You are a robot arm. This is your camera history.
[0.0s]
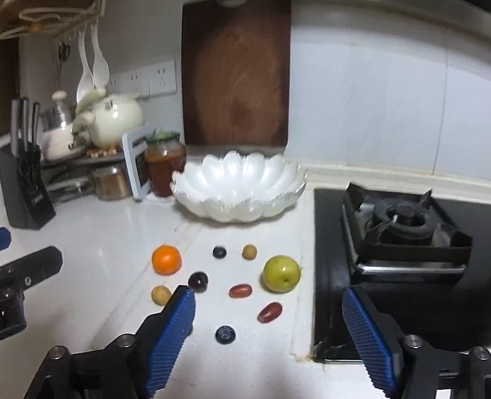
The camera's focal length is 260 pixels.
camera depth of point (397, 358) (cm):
5.8
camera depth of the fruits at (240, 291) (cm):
31.5
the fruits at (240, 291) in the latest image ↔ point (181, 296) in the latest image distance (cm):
22.7
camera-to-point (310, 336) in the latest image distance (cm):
25.4
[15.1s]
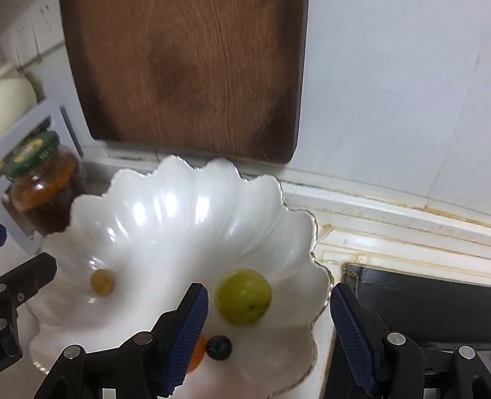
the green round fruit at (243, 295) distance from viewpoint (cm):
19.1
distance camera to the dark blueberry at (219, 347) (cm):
18.7
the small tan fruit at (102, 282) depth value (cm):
23.1
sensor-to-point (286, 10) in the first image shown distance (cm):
47.2
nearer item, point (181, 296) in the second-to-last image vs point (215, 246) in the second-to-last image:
point (181, 296) in the second-to-last image
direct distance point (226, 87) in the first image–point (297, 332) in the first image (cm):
54.1
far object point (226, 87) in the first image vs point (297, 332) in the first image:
point (226, 87) in the first image
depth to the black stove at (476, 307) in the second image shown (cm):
18.5
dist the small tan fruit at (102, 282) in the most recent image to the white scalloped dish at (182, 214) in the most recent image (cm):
12.0
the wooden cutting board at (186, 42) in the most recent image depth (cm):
18.2
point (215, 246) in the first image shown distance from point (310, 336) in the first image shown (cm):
22.4
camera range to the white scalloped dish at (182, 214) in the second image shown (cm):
29.8
